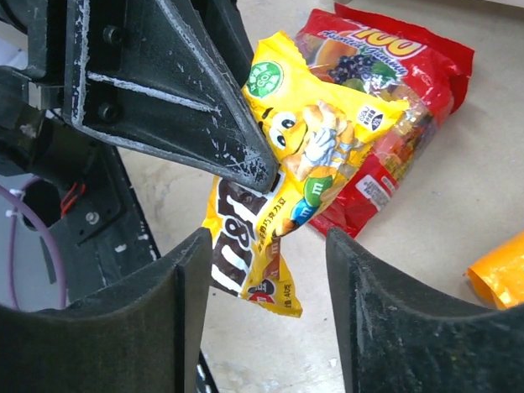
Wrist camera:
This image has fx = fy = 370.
<question>If the red bag at pixel <374, 53> must leave the photo by the nearest side, which way does it travel, left or right?</question>
<answer>right</answer>
<question>Would pulling the red bag at pixel <374, 53> to the left bring it closer to the centre of the photo?</question>
<answer>yes</answer>
